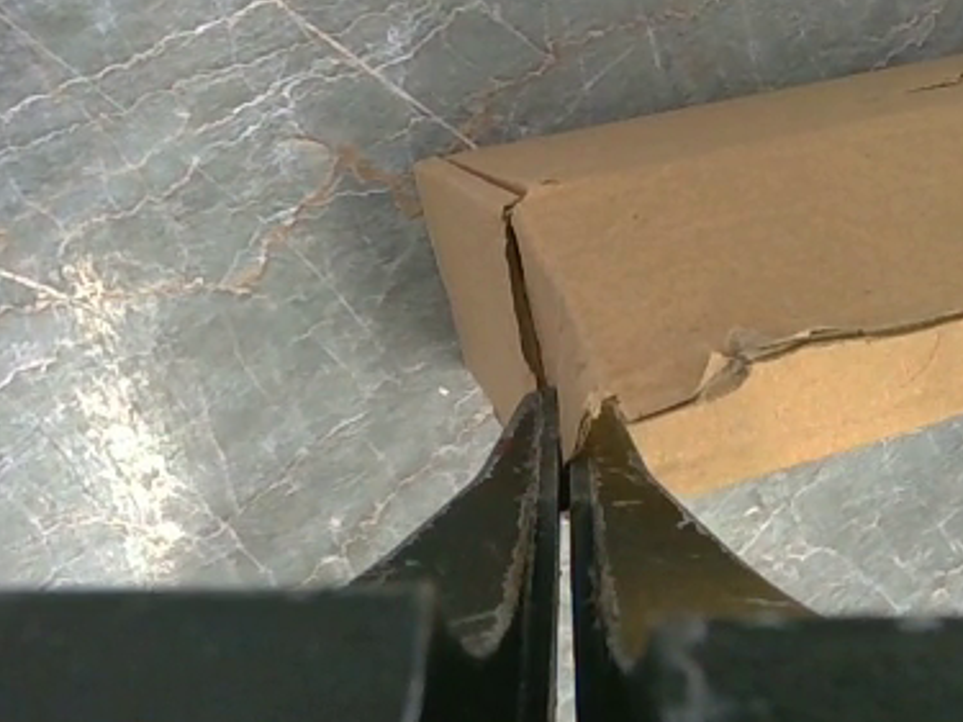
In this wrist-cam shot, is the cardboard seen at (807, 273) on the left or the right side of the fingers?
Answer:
Right.
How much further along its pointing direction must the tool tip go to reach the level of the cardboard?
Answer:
~0.020 metres.
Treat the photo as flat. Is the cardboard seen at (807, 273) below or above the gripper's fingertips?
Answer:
Above.
